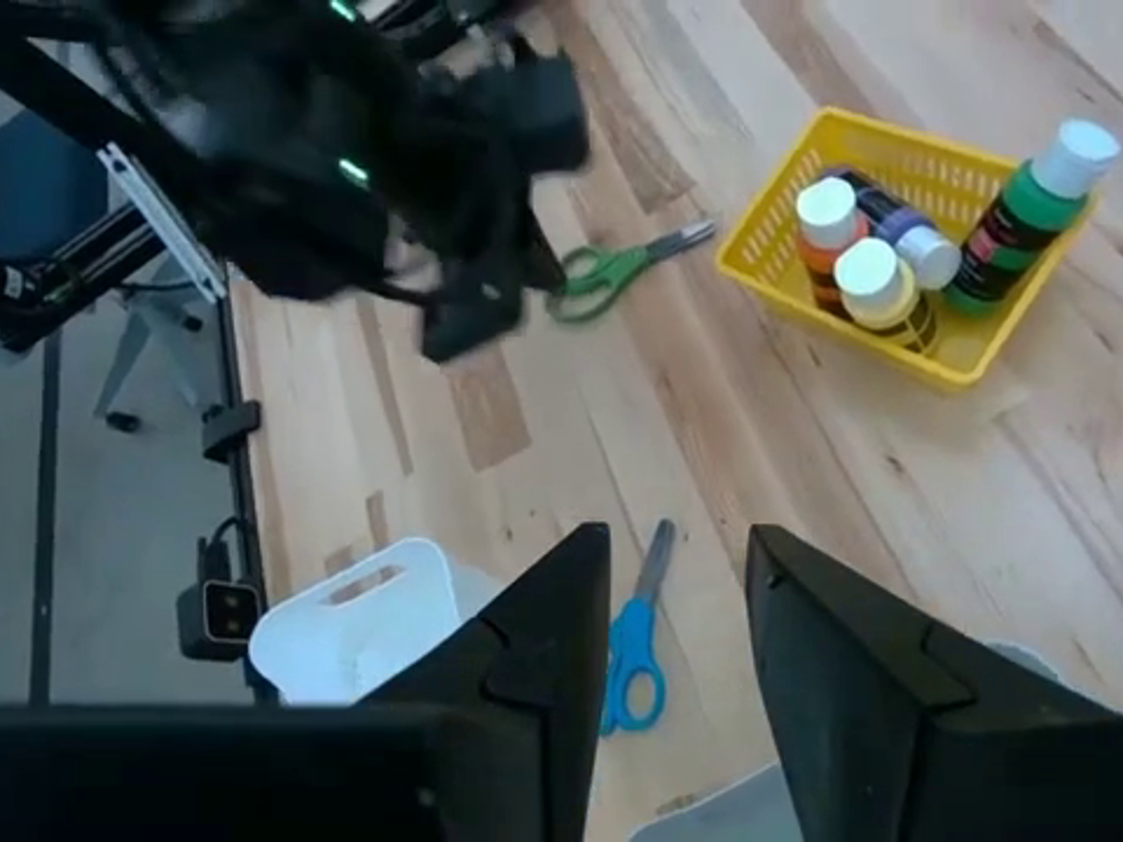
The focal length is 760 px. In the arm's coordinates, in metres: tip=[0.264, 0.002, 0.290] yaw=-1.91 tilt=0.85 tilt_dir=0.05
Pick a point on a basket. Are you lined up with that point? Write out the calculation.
Basket: at (939, 174)
Where the gripper would land if lowered straight down: (882, 694)
Offset right in the image ≈ 0.067 m
Offset up in the image ≈ 0.254 m
Image right, in the arm's axes = (cos(yaw), sin(yaw)) = (cos(-1.91), sin(-1.91)) = (-0.333, -0.943)
Image up, in the arm's axes = (-sin(yaw), cos(yaw)) = (0.943, -0.333)
Move = offset right × image right + offset up × image up = 0.067 × (-0.333, -0.943) + 0.254 × (0.943, -0.333) = (0.217, -0.148) m
Goal = tip + move = (0.264, 0.002) + (0.217, -0.148) = (0.481, -0.146) m
Distance to move = √(0.217² + (-0.148)²) = 0.263 m
Lined up (within 0.02 m)? 0.263 ≥ 0.02, so no
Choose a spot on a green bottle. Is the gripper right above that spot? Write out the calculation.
Green bottle: at (1037, 206)
Where the gripper would land if lowered straight down: (882, 694)
Offset right in the image ≈ 0.101 m
Offset up in the image ≈ 0.198 m
Image right, in the arm's axes = (cos(yaw), sin(yaw)) = (cos(-1.91), sin(-1.91)) = (-0.333, -0.943)
Image up, in the arm's axes = (-sin(yaw), cos(yaw)) = (0.943, -0.333)
Move = offset right × image right + offset up × image up = 0.101 × (-0.333, -0.943) + 0.198 × (0.943, -0.333) = (0.153, -0.161) m
Goal = tip + move = (0.264, 0.002) + (0.153, -0.161) = (0.417, -0.159) m
Distance to move = √(0.153² + (-0.161)²) = 0.222 m
Lined up (within 0.02 m)? 0.222 ≥ 0.02, so no
